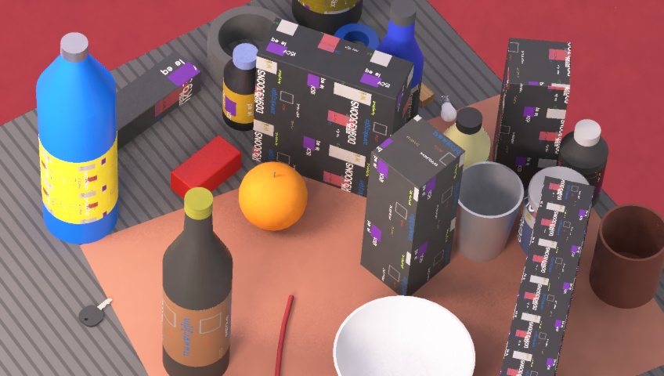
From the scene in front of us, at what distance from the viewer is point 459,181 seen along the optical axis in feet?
10.346

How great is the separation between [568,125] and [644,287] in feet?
3.707

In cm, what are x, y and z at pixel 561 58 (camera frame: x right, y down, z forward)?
(26.2, -14.8, 322.1)

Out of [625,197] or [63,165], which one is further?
[625,197]

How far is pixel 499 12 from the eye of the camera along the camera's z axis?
14.664 feet

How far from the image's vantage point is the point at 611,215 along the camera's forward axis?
10.589 feet

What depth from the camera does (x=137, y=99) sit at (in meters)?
3.360

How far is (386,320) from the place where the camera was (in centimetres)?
320.4

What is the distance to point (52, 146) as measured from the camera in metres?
3.140

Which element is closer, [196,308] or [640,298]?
[196,308]

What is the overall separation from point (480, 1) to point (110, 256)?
1364mm

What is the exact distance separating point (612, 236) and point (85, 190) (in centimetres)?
61.2

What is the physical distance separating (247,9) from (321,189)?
25.9 cm

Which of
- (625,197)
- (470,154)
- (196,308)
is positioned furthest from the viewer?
(625,197)

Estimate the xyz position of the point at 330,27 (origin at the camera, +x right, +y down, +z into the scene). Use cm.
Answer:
(-0.2, -19.7, 347.4)

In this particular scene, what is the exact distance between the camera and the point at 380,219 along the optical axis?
3180 mm

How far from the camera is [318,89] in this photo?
3213mm

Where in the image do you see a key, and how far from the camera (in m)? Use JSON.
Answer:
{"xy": [93, 314], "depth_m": 3.212}
